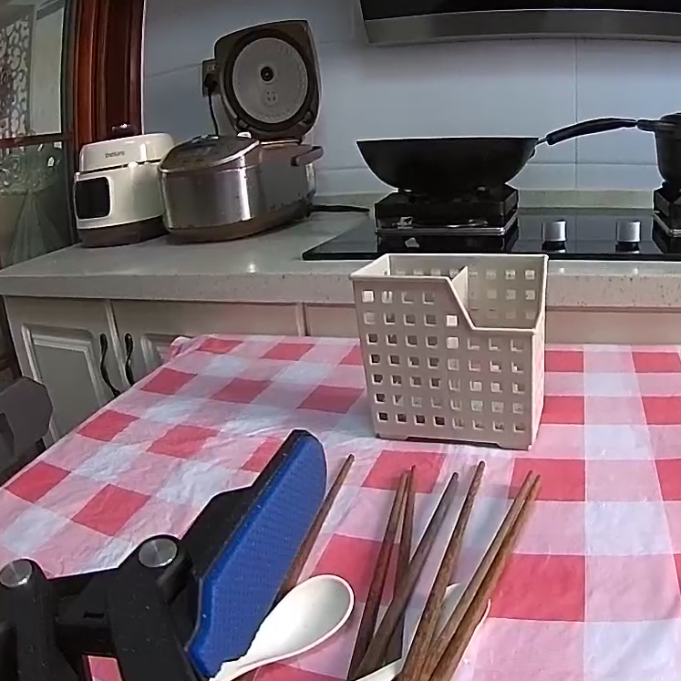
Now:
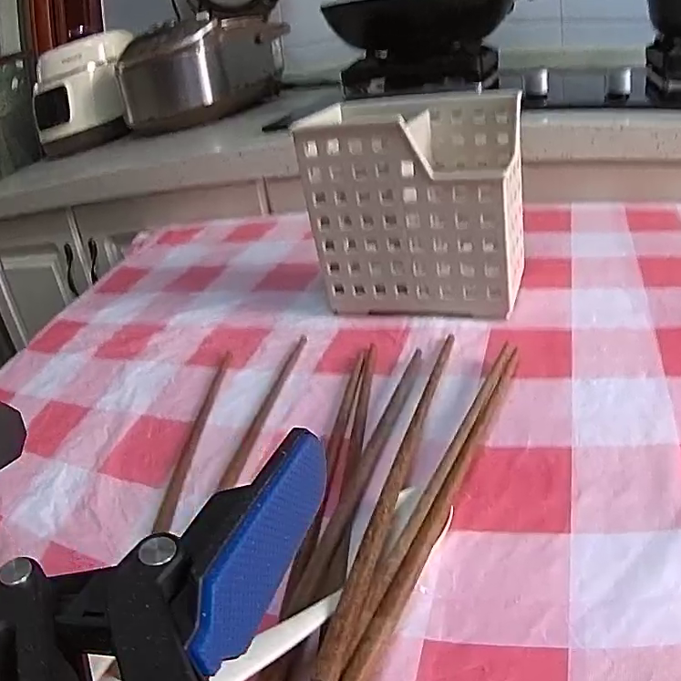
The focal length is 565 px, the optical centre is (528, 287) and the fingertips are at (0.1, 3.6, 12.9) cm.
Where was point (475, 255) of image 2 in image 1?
[505, 396]
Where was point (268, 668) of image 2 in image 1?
out of view
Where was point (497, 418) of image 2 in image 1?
[524, 532]
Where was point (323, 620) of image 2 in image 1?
[389, 680]
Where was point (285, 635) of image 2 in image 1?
out of view
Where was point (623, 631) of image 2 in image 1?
out of view
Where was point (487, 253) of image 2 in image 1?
[515, 394]
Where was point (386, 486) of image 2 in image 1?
[436, 582]
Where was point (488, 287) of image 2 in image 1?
[514, 422]
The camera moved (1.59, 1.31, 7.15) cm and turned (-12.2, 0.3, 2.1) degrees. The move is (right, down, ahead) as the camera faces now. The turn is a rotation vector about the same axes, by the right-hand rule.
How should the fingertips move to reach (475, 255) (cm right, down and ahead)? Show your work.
Same point in image 1: (505, 396)
Lens distortion: small
Without the rotation = (505, 396) rotated by (12.2, -0.3, -2.1) degrees = (504, 275)
Shift in x = 504 - 475 = 29 px
Pixels from centre = 504 - 528 = -24 px
Depth = (focal length * move right - pixels from centre * move ahead) / shift = (565 * 1.59 - (-24) * 7.15) / 29 = (898.35 - (-171.6)) / 29 = 1069.95 / 29 = 36.9 cm
Right of the camera = (x - centre x) * depth / focal length = (475 - 528) * 36.9 / 565 = -3.5 cm
Down from the camera = (y - centre y) * depth / focal length = (255 - 287) * 36.9 / 565 = -2.1 cm
Offset = (right, down, depth) - fingertips = (-3.5, -2.1, 36.9) - (0.1, 3.6, 12.9) = (-3.6, -5.7, 24.0) cm
Would the fingertips close on that exact spot? no
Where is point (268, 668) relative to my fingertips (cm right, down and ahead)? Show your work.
Same point in image 1: out of view, so can't triangulate
Estimated depth ~ 16.1 cm
Right of the camera ~ -9.9 cm
Down from the camera ~ 14.5 cm
Offset = (right, down, depth) - fingertips = (-9.9, 14.5, 16.1) - (0.1, 3.6, 12.9) = (-10.0, 10.9, 3.2) cm
Would the fingertips close on that exact spot? no
